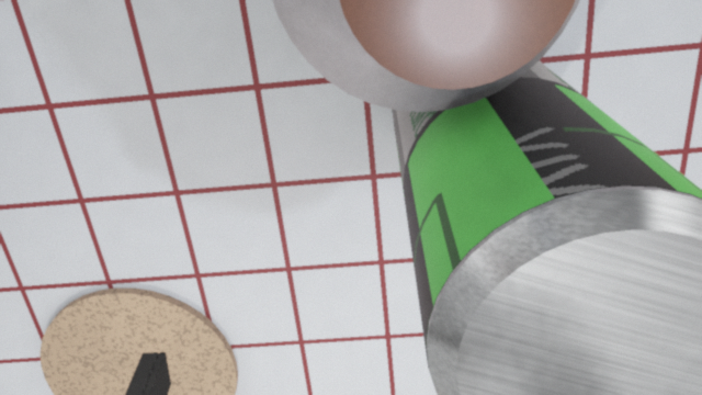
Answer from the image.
Euclidean distance to the can from fingertips (cm) = 7.2
vertical aim offset for pixel column 0, row 368, gripper frame (cm) = down 9.3
L/R of the coaster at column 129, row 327 w.r.t. gripper = left
the coaster offset from the fingertips along pointing direction (cm) = 9.9
pixel column 76, row 112 relative offset (hand frame) (cm) = left 9.3, up 3.0, forward 10.3
forward gripper travel left to pixel column 0, row 368 (cm) = 10.7
pixel column 51, row 335 axial distance ahead of gripper (cm) = 10.1
